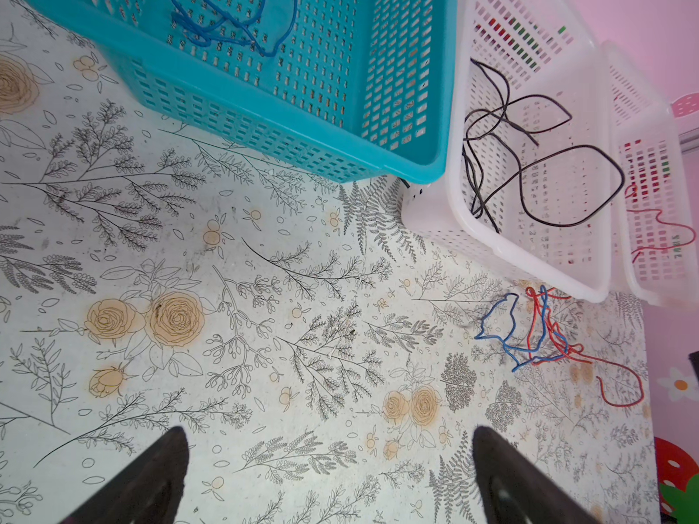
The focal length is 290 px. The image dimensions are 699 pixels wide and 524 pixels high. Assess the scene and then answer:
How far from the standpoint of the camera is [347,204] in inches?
12.15

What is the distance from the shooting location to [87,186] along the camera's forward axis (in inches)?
7.85

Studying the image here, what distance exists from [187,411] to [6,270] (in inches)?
5.59

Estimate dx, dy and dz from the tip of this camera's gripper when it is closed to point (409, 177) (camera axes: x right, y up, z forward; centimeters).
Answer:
(4.7, 11.0, 12.2)

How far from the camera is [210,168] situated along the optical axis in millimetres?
244

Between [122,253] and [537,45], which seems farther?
[537,45]

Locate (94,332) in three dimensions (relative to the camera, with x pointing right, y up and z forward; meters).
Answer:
(-0.174, -0.045, 0.188)

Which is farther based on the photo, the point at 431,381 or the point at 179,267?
the point at 431,381

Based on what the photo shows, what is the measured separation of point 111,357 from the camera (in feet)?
0.626

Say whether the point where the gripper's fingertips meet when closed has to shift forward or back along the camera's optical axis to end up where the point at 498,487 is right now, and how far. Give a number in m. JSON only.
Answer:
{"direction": "back", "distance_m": 0.020}

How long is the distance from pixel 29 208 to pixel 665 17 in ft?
2.671

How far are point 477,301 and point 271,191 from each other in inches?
11.34

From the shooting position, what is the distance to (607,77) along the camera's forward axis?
0.420 meters

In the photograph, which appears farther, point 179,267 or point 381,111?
point 381,111

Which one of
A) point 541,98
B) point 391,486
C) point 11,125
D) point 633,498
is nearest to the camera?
point 11,125

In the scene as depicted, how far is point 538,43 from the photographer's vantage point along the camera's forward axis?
428 mm

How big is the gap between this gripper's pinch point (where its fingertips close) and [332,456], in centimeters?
20.1

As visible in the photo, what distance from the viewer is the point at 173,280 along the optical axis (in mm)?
217

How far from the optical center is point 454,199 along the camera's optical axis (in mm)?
223

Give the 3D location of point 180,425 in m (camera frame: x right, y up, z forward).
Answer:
(-0.125, -0.113, 0.204)

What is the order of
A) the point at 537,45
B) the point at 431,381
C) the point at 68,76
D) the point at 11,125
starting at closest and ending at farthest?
1. the point at 11,125
2. the point at 68,76
3. the point at 431,381
4. the point at 537,45

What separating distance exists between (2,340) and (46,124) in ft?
0.446

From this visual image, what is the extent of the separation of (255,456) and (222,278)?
0.137m

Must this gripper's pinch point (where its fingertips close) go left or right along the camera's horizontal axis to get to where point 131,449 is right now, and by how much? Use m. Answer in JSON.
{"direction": "left", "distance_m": 0.144}

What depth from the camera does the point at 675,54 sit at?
540mm

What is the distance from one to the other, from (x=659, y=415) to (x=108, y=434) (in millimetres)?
937

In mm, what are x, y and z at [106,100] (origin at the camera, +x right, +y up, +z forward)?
(-181, 112, 213)
